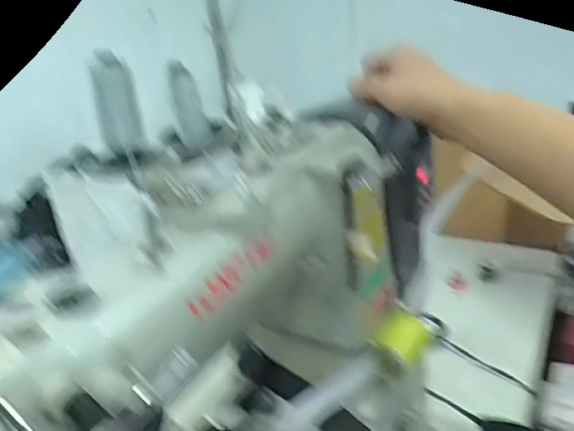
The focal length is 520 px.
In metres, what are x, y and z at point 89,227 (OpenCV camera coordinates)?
(-0.511, 0.031, 1.364)

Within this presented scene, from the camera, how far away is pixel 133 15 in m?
1.395

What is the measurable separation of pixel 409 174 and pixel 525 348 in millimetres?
607

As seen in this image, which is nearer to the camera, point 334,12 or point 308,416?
point 308,416

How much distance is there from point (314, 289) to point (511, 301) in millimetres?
645

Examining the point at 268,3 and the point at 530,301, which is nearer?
the point at 530,301

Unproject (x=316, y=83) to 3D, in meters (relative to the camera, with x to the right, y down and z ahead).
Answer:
(0.074, -0.328, 1.296)

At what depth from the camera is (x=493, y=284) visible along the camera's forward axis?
0.937 m

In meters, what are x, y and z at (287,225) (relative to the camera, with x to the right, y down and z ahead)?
(0.000, 0.008, 0.408)

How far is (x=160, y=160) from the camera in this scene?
72.5cm

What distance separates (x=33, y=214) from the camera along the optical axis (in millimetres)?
1789

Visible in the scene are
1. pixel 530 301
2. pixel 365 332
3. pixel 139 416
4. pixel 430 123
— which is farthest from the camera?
pixel 530 301

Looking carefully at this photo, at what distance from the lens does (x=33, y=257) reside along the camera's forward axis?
1665 mm

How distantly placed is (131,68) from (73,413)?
4.530ft

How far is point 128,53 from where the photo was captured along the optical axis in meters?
1.457

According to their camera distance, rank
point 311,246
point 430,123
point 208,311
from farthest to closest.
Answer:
point 430,123 > point 311,246 > point 208,311

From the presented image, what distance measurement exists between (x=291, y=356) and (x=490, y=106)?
282 millimetres

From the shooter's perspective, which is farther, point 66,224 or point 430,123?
point 66,224

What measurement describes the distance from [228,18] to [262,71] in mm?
168

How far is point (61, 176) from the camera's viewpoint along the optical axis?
4.448 feet

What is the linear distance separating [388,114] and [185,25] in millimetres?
963

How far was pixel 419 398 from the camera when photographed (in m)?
0.626

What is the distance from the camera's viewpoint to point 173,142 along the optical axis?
2.674ft
